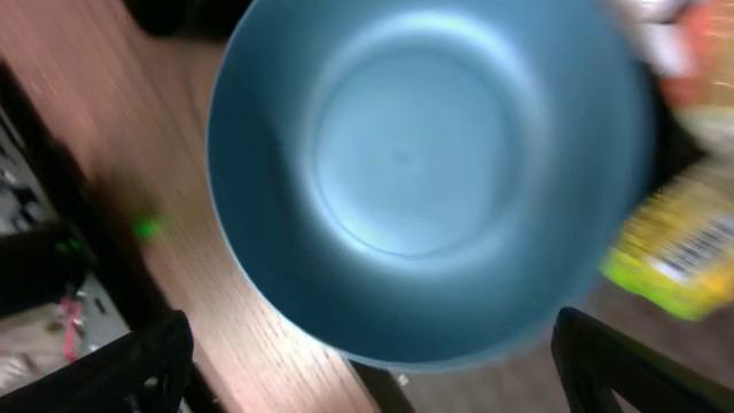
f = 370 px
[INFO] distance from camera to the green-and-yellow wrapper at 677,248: 15.1 centimetres.
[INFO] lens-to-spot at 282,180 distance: 22.7 centimetres.
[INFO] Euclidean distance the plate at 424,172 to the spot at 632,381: 14.6 centimetres.
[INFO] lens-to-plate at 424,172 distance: 20.5 centimetres.
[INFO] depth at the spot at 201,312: 29.0 centimetres.
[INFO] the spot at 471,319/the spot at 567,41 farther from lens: The spot at 471,319.
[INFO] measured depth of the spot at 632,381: 6.8 centimetres.
